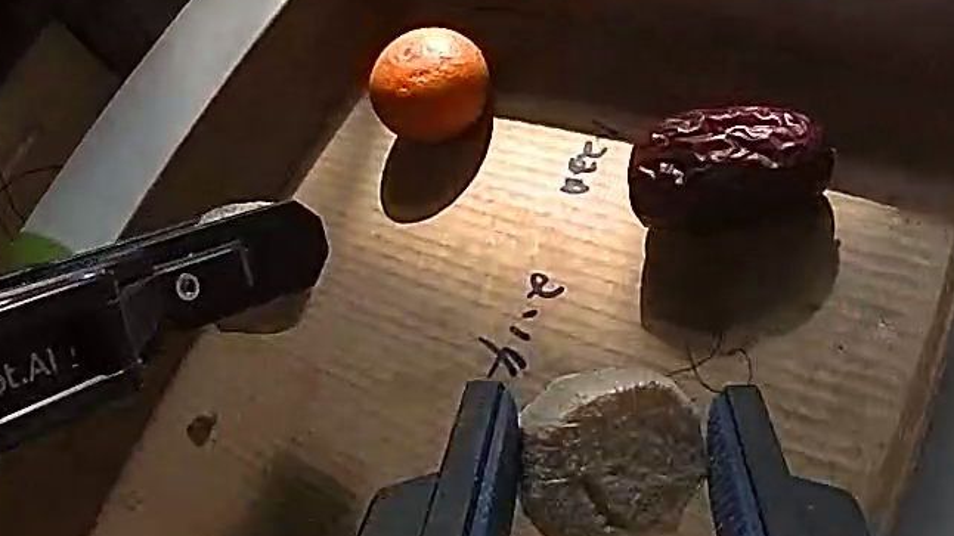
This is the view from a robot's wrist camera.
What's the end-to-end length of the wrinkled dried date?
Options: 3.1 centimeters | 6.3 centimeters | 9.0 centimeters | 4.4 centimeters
4.4 centimeters
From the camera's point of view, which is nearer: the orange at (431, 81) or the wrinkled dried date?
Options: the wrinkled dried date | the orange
the wrinkled dried date
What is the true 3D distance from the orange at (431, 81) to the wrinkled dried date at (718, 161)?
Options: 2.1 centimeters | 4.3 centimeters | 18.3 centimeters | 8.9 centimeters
8.9 centimeters
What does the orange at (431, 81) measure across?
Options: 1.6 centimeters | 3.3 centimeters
3.3 centimeters
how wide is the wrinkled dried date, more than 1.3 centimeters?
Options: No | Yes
Yes
